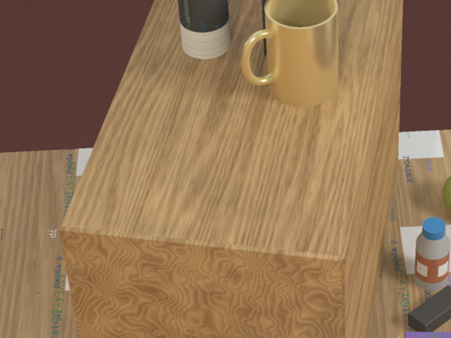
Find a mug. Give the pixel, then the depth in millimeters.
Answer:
(298, 51), 1614 millimeters

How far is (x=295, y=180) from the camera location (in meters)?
1.57

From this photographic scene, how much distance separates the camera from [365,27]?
1774 millimetres

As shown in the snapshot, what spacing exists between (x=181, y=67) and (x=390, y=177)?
37.9cm

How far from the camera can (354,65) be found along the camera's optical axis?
1721 mm

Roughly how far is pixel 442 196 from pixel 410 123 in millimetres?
1268

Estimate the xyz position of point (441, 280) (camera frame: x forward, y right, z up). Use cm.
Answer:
(189.6, 28.5, -14.7)

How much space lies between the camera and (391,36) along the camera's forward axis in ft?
5.79

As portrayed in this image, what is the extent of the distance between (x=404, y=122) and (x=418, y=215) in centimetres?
125.9

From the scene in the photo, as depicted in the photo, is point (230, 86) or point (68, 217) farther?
point (230, 86)

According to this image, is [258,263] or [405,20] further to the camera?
[405,20]

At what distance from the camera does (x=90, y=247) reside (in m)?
1.55

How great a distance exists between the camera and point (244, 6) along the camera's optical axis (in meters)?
1.82

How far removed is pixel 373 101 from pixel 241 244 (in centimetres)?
27.4

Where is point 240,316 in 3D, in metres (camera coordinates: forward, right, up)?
(1.572, 0.017, -0.161)

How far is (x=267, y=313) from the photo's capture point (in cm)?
155.9

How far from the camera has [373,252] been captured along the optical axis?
1818 millimetres

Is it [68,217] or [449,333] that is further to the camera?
[449,333]
